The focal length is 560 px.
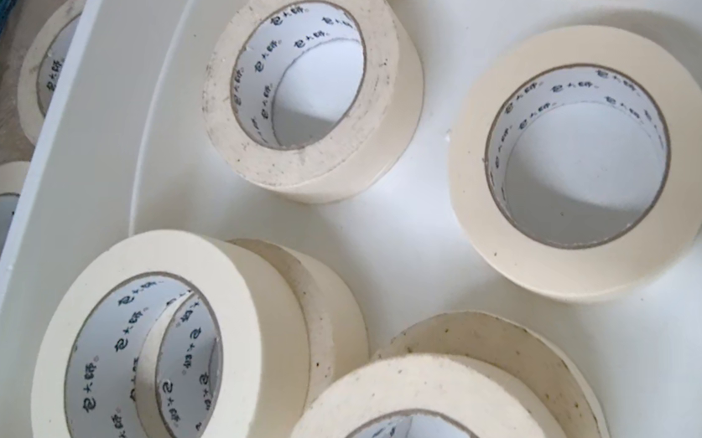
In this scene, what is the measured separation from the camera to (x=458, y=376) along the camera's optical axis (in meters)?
0.199

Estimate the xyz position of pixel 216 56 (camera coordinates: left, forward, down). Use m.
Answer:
(0.071, 0.336, -0.086)

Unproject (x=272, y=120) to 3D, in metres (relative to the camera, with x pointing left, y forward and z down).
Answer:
(0.044, 0.357, -0.056)

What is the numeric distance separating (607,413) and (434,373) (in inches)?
3.65

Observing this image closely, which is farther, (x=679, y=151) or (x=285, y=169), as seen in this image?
(x=285, y=169)

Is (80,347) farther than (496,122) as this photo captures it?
Yes

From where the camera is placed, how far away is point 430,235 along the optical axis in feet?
0.964

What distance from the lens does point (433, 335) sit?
0.796 feet

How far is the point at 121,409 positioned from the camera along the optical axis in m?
0.298

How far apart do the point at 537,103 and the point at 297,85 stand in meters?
0.153

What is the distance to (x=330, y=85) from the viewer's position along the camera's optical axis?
345 mm

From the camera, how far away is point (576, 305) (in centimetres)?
25.0

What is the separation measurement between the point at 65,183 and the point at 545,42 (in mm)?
235

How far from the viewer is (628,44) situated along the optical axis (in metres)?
0.230

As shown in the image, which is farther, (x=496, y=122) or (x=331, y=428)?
(x=496, y=122)

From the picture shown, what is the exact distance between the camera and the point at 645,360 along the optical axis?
23.2 cm

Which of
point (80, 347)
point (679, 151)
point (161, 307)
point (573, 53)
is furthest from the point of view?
point (161, 307)

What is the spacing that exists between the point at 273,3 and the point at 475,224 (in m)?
0.171

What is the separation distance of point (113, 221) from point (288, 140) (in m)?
0.098

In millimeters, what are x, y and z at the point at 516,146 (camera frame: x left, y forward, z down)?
(-86, 280, -35)

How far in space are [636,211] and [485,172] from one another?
75 millimetres

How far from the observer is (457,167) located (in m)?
0.256

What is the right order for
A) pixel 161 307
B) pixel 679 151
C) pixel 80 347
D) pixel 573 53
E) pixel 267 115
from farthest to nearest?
pixel 267 115, pixel 161 307, pixel 80 347, pixel 573 53, pixel 679 151
